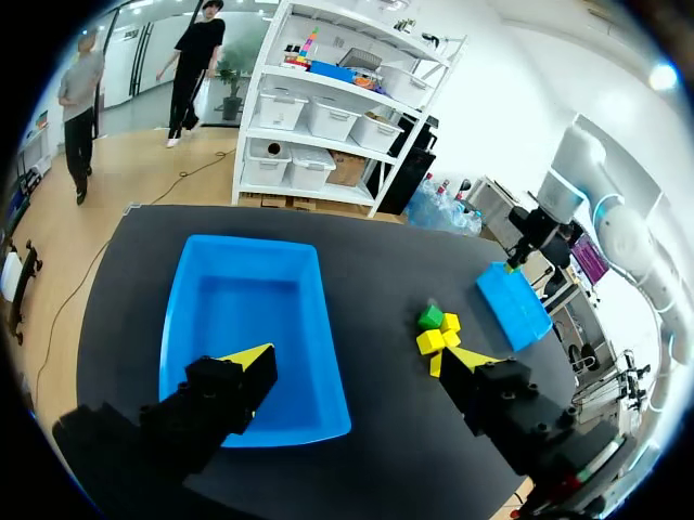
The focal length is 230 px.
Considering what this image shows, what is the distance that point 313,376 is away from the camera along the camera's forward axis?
9.41 inches

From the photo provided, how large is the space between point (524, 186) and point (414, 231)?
11.574 feet

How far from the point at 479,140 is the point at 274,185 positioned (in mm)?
2276

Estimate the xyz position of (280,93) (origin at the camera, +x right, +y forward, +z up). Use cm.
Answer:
(-46.8, 103.7, 103.8)

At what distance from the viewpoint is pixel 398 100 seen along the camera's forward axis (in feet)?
3.843

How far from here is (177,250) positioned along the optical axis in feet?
0.903

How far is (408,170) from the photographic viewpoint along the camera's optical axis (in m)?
1.715

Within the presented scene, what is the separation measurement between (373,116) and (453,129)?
1.147 meters

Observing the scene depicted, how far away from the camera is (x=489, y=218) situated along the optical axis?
9.221 ft

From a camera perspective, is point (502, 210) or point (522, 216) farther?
point (502, 210)

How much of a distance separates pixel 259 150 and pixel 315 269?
131.9cm

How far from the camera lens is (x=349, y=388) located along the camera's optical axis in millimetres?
257

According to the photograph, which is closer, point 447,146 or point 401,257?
point 401,257

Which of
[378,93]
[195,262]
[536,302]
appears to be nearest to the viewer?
[195,262]

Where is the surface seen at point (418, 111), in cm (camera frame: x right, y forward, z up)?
(40.9, 125.5, 104.6)

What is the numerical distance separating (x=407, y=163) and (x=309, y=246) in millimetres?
1638

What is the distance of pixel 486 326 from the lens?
44.5 centimetres

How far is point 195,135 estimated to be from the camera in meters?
1.761

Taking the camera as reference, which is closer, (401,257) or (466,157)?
(401,257)

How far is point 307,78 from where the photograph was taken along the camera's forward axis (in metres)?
0.942

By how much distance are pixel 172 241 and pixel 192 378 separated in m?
0.338

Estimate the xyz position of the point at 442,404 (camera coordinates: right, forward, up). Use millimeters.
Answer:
(130, 283, -213)

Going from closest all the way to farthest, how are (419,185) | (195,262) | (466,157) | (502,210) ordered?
(195,262) < (419,185) < (466,157) < (502,210)
